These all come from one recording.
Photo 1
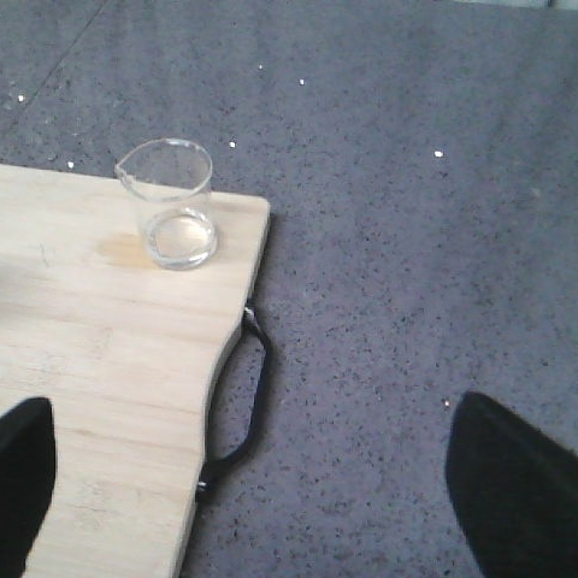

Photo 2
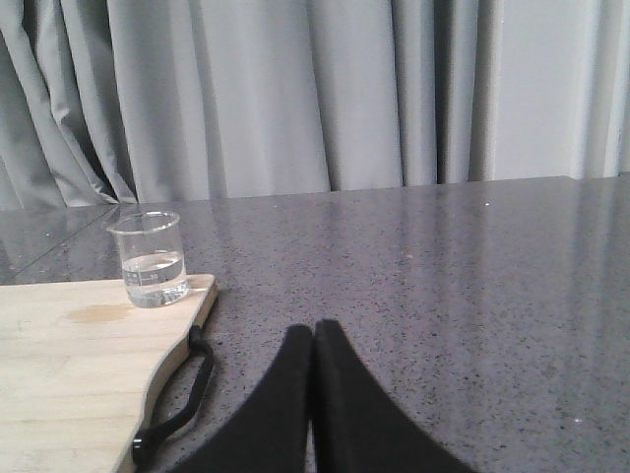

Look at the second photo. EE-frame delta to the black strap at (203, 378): left: 6.5 centimeters, down: 11.0 centimeters, forward: 13.3 centimeters
